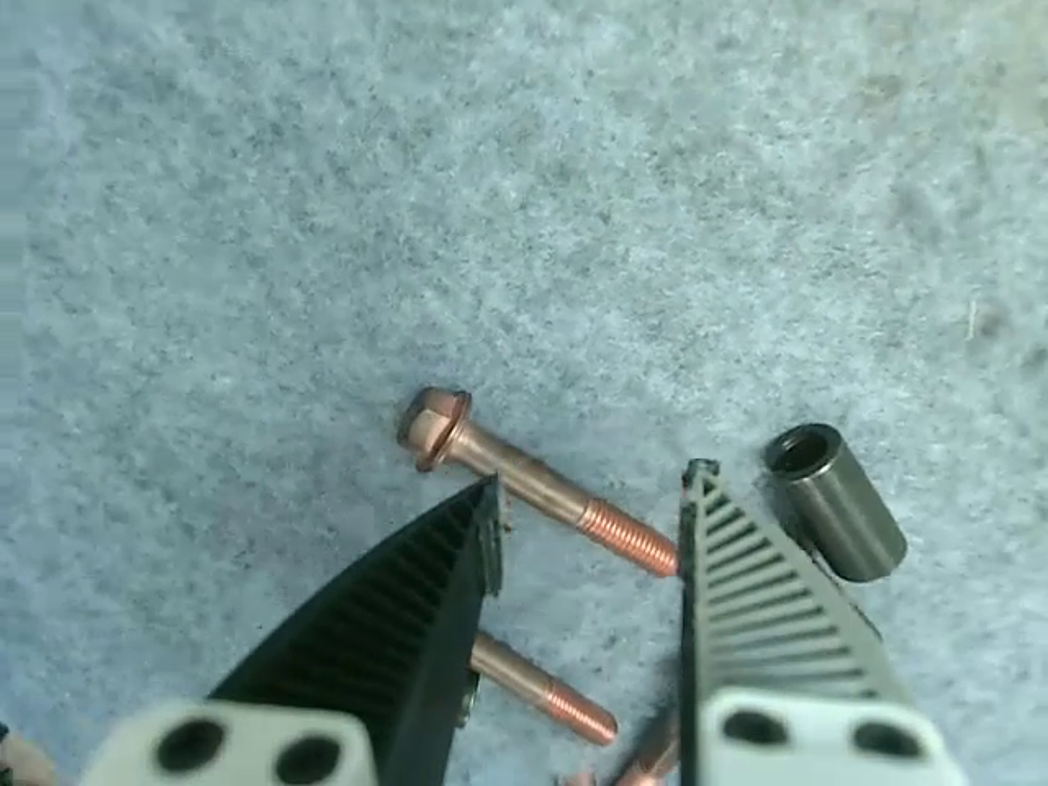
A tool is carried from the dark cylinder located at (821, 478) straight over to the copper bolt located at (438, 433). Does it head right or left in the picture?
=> left
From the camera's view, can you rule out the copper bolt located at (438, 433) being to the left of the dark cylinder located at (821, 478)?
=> no
